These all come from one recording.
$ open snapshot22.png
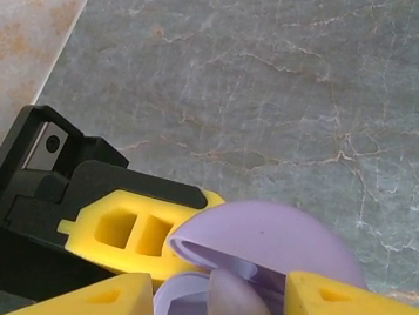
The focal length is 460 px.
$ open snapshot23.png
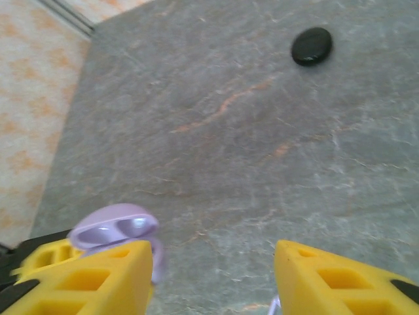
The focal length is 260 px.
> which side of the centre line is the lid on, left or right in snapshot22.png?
right
